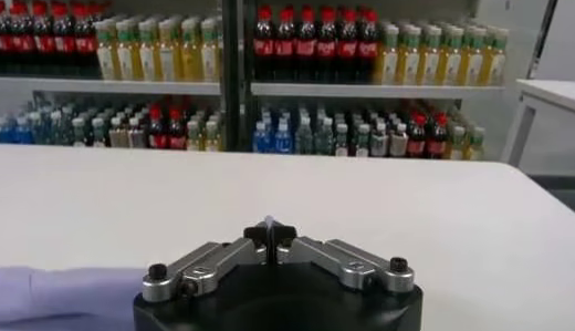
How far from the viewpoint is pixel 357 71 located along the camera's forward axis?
131.8 cm

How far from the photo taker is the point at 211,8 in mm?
1503

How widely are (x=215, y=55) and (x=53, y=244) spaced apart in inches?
41.04

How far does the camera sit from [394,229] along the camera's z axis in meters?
0.373

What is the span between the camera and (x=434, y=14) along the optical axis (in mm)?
1542

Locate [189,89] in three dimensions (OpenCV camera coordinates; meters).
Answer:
(-0.346, -0.268, 1.290)

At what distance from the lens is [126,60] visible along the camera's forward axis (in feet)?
4.190

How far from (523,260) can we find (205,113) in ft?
4.281

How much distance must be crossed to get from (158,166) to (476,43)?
3.938ft

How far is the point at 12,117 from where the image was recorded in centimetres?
139.7

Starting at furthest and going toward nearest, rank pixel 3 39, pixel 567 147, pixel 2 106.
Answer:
pixel 567 147, pixel 2 106, pixel 3 39

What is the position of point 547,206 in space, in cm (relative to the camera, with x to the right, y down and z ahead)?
(30.1, 4.7, 42.6)

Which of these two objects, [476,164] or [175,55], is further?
[175,55]

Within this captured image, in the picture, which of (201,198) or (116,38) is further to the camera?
(116,38)

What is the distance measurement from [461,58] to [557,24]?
36.03 inches

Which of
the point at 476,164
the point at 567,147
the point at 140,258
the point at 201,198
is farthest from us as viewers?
the point at 567,147

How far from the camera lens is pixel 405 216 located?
1.304 ft

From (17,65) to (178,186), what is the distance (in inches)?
49.77

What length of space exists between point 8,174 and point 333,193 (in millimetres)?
409

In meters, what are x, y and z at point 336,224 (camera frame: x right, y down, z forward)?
(0.051, 0.061, 0.379)

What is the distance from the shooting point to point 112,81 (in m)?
1.278

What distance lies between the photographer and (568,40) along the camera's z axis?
5.966ft

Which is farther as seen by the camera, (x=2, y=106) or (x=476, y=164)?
(x=2, y=106)
